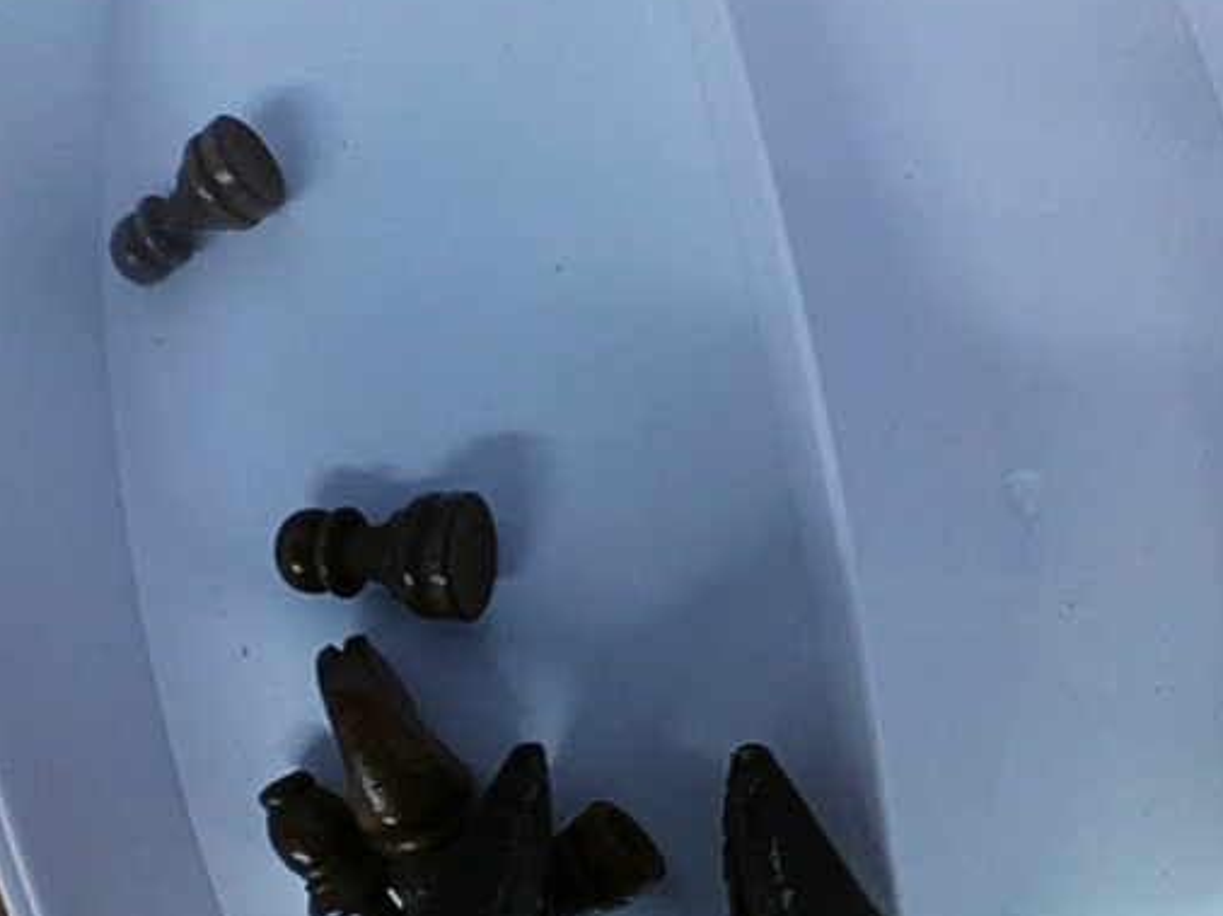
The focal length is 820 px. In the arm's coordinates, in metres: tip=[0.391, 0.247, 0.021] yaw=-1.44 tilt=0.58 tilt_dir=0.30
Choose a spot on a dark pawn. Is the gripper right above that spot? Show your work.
Dark pawn: pixel (230, 184)
Where the gripper would land: (642, 772)
Error right in the image ~ -0.052 m
Error up in the image ~ 0.077 m
Image right, in the arm's axes = (cos(yaw), sin(yaw)) = (cos(-1.44), sin(-1.44)) = (0.130, -0.991)
Image up, in the arm's axes = (-sin(yaw), cos(yaw)) = (0.991, 0.130)
Move = error right * image right + error up * image up = -0.052 * (0.130, -0.991) + 0.077 * (0.991, 0.130) = (0.070, 0.062) m
Goal = tip + move = (0.391, 0.247) + (0.070, 0.062) = (0.461, 0.309) m
Length of the move = sqrt(0.070**2 + 0.062**2) = 0.094 m
Lined up (within 0.02 m)? 0.094 >= 0.02, so no
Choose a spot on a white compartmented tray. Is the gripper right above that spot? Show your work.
White compartmented tray: pixel (837, 182)
Where the gripper would land: (642, 772)
Error right in the image ~ 0.027 m
Error up in the image ~ 0.077 m
Image right, in the arm's axes = (cos(yaw), sin(yaw)) = (cos(-1.44), sin(-1.44)) = (0.130, -0.991)
Image up, in the arm's axes = (-sin(yaw), cos(yaw)) = (0.991, 0.130)
Move = error right * image right + error up * image up = 0.027 * (0.130, -0.991) + 0.077 * (0.991, 0.130) = (0.080, -0.017) m
Goal = tip + move = (0.391, 0.247) + (0.080, -0.017) = (0.471, 0.230) m
Length of the move = sqrt(0.080**2 + (-0.017)**2) = 0.082 m
Lined up (within 0.02 m)? 0.082 >= 0.02, so no
